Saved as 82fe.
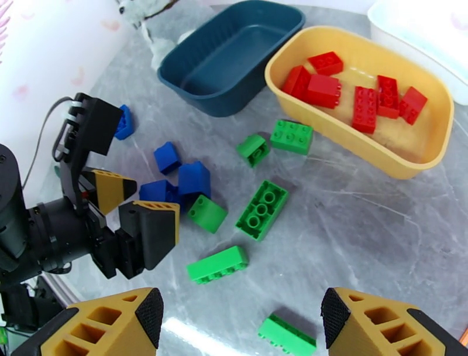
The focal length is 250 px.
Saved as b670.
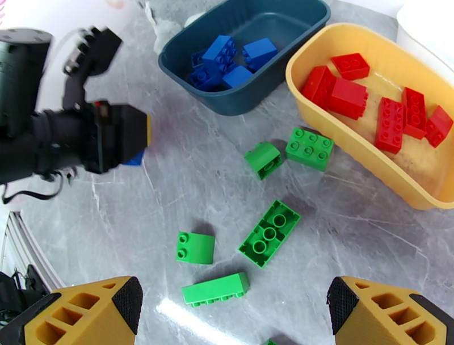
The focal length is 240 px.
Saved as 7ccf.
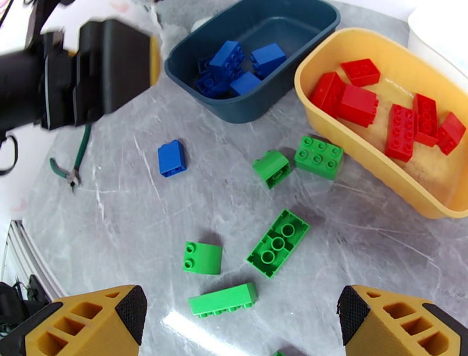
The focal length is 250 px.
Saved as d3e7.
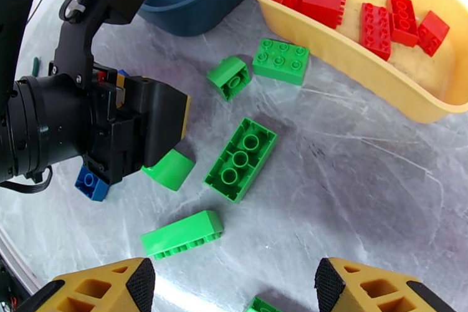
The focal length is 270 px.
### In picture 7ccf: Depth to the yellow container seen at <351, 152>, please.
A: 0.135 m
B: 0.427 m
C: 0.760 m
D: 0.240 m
D

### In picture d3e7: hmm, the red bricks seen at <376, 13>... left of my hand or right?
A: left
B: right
B

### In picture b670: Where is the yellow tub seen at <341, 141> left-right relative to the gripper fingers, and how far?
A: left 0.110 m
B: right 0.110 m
B

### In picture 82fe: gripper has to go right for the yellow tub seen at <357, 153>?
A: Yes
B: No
A

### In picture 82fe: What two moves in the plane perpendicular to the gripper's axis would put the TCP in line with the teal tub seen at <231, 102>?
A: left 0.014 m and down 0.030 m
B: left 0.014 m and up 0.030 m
B

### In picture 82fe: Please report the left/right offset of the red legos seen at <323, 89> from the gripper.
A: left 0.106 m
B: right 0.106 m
B

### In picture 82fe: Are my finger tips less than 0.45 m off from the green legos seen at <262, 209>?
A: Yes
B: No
A

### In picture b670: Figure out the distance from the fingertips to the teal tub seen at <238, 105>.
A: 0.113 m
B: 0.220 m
B

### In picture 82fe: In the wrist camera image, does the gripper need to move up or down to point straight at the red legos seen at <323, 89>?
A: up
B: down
A

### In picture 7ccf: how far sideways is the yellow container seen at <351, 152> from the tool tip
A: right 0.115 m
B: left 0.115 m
A

